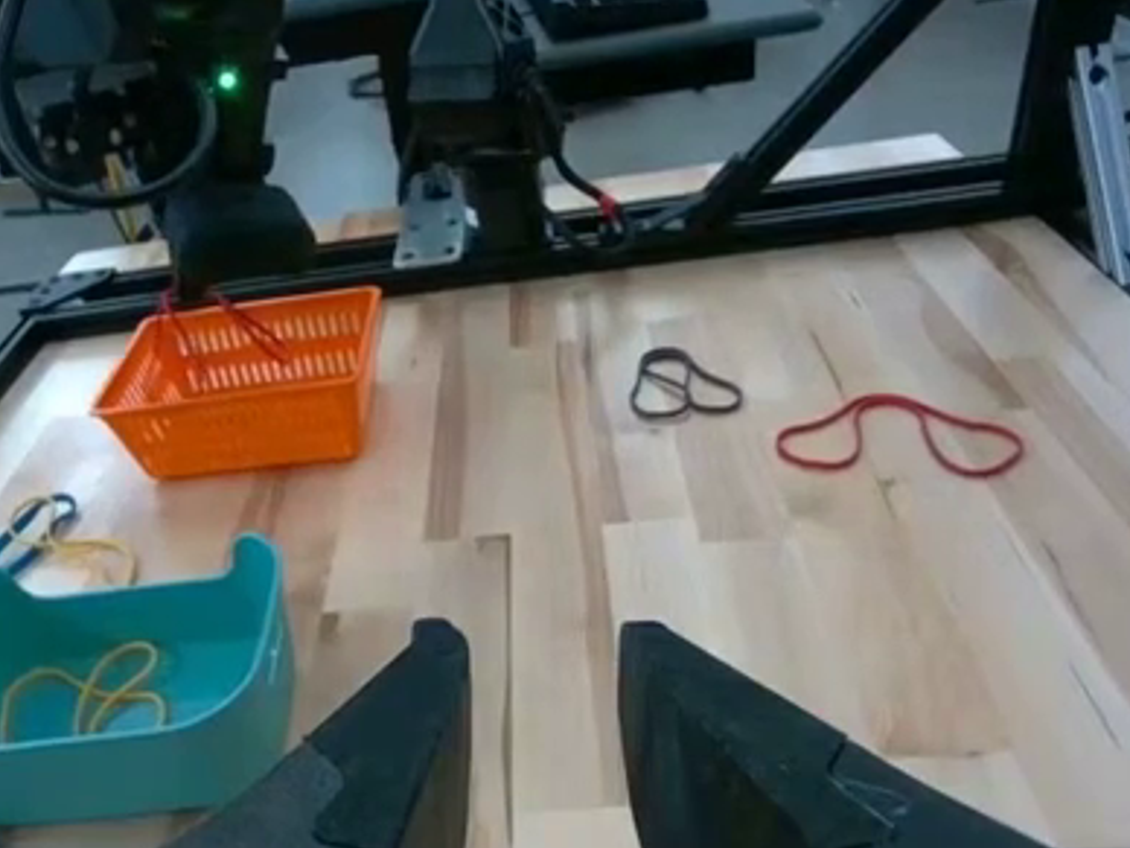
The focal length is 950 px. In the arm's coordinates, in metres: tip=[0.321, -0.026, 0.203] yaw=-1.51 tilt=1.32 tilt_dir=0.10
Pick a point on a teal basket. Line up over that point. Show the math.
Teal basket: pixel (138, 767)
Where the gripper would land: below the picture
Offset right in the picture ≈ -0.146 m
Offset up in the picture ≈ 0.135 m
Picture right, in the arm's axes = (cos(yaw), sin(yaw)) = (cos(-1.51), sin(-1.51)) = (0.061, -0.998)
Picture up, in the arm's axes = (-sin(yaw), cos(yaw)) = (0.998, 0.061)
Move = offset right × picture right + offset up × picture up = -0.146 × (0.061, -0.998) + 0.135 × (0.998, 0.061) = (0.126, 0.154) m
New position = tip + move = (0.321, -0.026) + (0.126, 0.154) = (0.447, 0.128) m
Distance to move = √(0.126² + 0.154²) = 0.199 m
Lined up already (within 0.02 m)? 0.199 ≥ 0.02, so no
